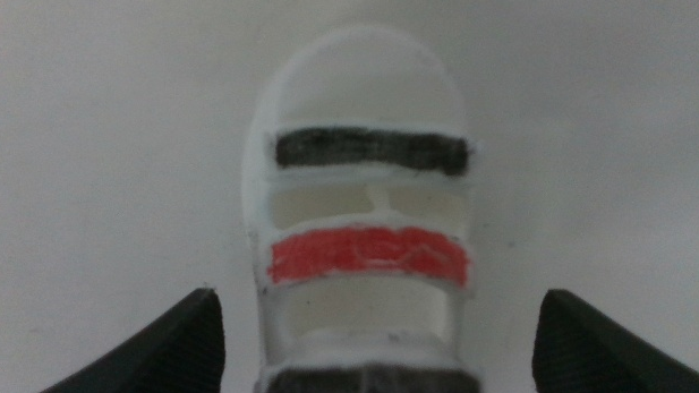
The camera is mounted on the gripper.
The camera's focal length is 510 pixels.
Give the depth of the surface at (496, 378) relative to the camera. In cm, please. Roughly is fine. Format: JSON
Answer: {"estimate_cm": 15}
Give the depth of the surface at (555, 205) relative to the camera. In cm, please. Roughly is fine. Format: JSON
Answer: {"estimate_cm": 14}
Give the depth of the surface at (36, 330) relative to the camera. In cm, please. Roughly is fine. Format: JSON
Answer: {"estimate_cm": 14}
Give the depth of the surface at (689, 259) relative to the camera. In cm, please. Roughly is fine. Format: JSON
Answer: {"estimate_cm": 15}
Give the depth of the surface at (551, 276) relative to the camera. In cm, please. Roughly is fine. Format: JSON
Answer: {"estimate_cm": 15}
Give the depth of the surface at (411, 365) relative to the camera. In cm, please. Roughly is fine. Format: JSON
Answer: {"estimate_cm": 9}
